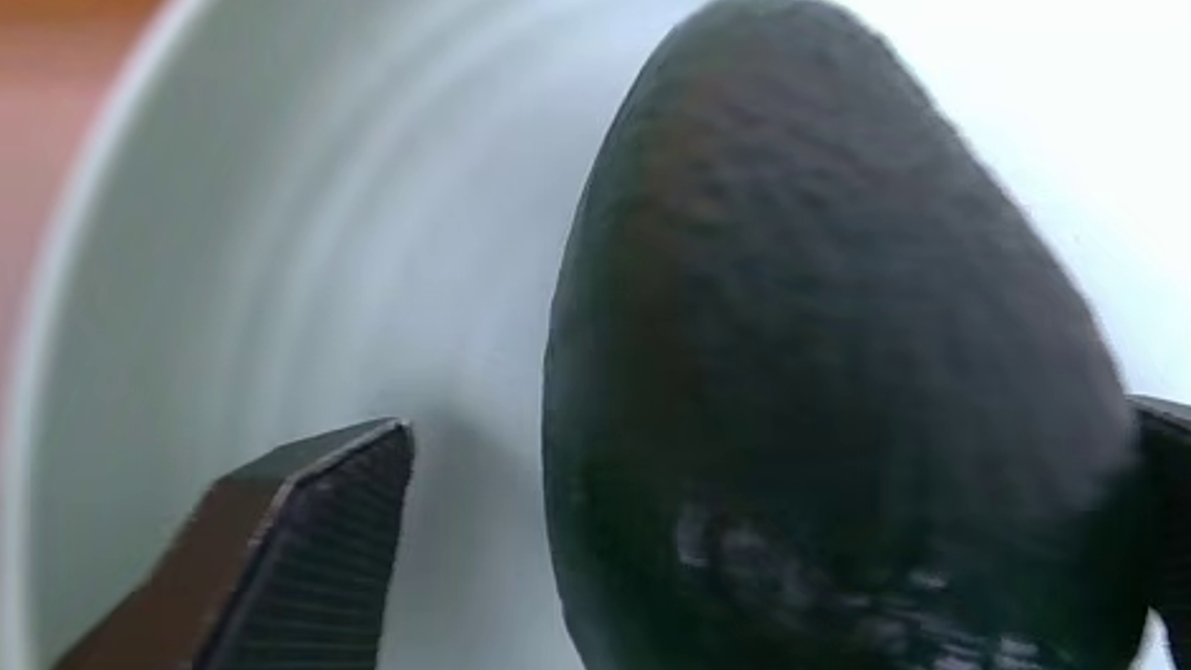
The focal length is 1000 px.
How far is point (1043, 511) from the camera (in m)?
0.077
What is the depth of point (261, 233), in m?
0.107
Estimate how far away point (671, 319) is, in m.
0.082
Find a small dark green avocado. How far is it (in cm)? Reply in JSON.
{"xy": [843, 479], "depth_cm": 7.3}
